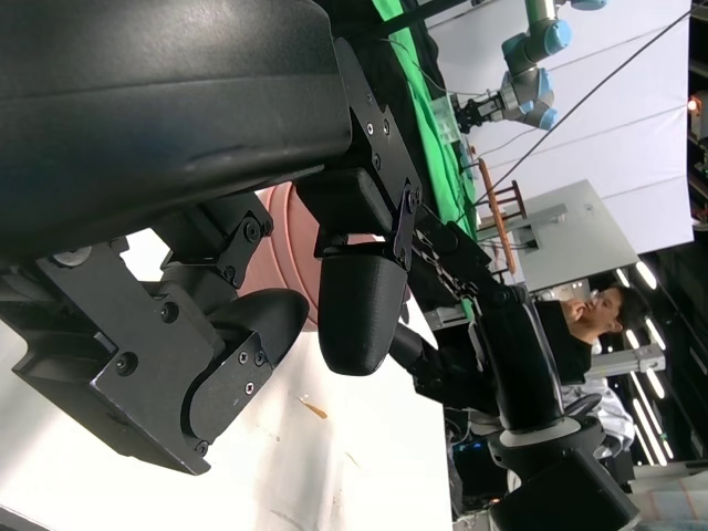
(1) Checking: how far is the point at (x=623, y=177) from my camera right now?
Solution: Approximately 242.5 cm.
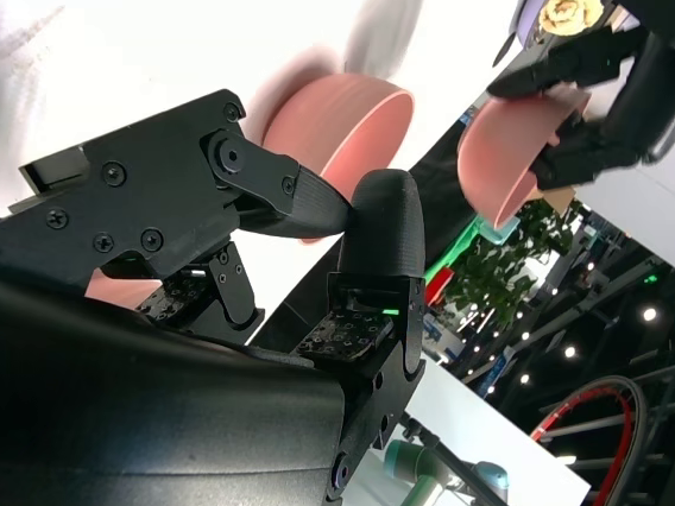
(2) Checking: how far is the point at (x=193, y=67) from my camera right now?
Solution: Approximately 21.8 cm.
